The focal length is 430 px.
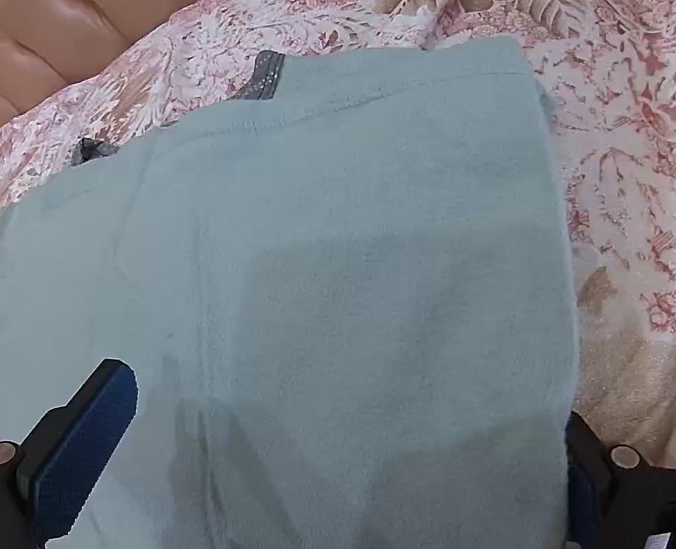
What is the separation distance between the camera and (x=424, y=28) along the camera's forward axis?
0.160 m

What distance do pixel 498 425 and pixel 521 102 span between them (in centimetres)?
9.8

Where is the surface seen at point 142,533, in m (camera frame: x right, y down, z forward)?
(-0.067, 0.095, 0.122)

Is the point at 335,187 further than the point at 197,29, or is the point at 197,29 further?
the point at 197,29

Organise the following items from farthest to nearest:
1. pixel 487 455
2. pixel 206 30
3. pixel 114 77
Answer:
pixel 114 77 > pixel 206 30 > pixel 487 455

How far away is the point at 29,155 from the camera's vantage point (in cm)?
35.6

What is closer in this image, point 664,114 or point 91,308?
point 664,114

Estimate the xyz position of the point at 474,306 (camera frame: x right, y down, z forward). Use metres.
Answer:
(0.036, 0.009, 0.109)

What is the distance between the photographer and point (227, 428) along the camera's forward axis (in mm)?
124

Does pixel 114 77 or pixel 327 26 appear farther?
pixel 114 77

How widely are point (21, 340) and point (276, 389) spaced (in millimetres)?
172

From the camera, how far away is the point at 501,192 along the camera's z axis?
0.382ft

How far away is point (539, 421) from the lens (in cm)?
9.2

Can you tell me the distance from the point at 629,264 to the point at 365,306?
8.4 centimetres

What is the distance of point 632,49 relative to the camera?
12.7 cm

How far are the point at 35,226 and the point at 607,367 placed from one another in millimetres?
309

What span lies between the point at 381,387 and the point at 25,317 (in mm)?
207

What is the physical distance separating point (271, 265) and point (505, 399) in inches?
3.25

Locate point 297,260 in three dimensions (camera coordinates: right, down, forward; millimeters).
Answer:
(-13, -4, 135)

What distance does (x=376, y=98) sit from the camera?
14.7cm

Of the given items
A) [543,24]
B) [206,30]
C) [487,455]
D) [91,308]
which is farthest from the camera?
[206,30]

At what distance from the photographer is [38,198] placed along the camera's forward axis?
9.60 inches

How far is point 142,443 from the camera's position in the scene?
0.443ft
